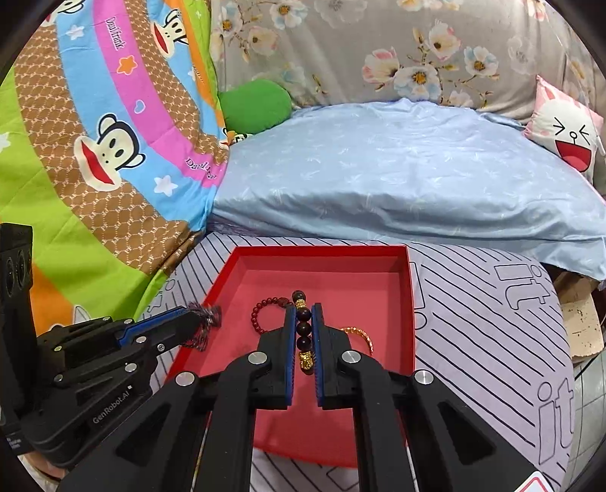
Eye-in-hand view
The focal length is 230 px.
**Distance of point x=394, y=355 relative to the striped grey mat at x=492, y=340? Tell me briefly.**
12.3 cm

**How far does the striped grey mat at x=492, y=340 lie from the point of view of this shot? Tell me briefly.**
Looks like 18.9 cm.

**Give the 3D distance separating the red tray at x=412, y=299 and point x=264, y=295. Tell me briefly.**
Close to 19.5 cm.

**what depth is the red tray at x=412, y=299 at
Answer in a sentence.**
The red tray at x=412, y=299 sits about 20.9 cm away.

